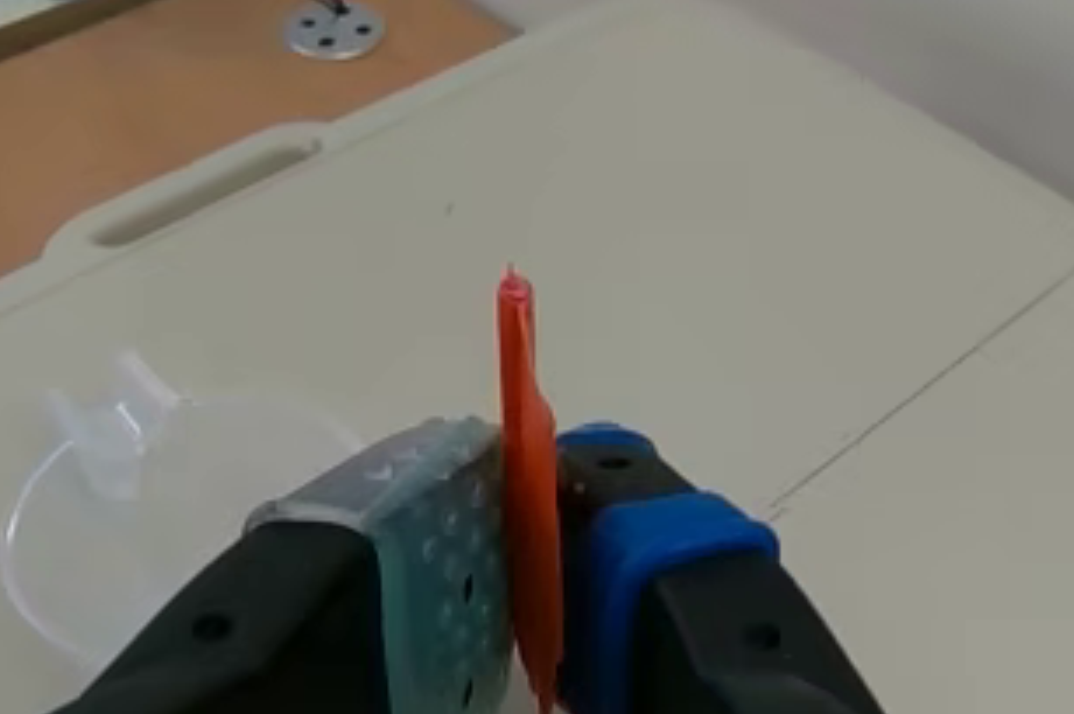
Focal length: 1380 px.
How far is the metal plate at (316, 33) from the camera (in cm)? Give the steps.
True size ≈ 7.3 cm
Edge pixels: (285, 31), (383, 31)
Apparent size = 383 - 285 = 98 px
Distance = focal length × true size / apparent size = 1380 × 7.3 / 98 = 102.8 cm
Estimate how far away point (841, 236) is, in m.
0.568
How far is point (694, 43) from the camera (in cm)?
65.2
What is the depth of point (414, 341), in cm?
51.6
